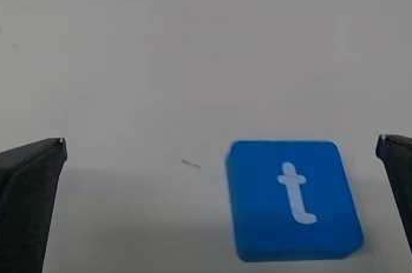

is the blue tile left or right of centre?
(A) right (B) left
(A)

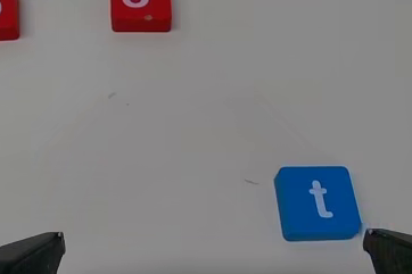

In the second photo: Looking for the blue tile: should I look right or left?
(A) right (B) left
(A)

